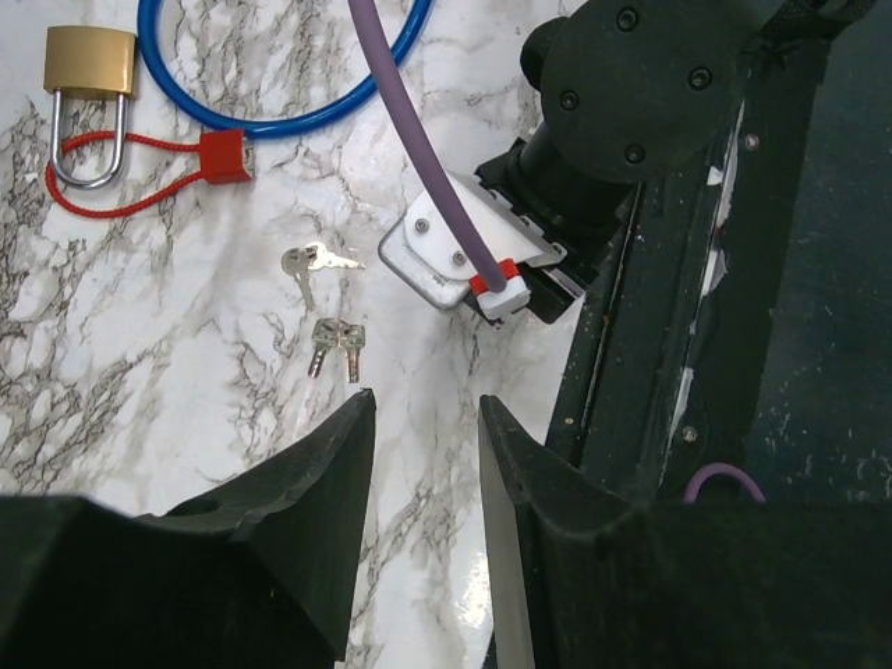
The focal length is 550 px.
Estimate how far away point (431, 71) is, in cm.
41.4
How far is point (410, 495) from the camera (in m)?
0.381
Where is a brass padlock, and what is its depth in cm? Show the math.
Pixel: (91, 59)
Endpoints: (53, 105), (127, 110)
Span in the image = √((127 − 53)² + (110 − 105)²) = 74 px
Real span ≈ 5.1 cm
Distance = focal length × real span / span in the image = 550 × 5.1 / 74 = 37.9 cm
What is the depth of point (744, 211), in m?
0.431
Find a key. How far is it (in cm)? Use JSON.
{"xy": [296, 264], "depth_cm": 38.7}
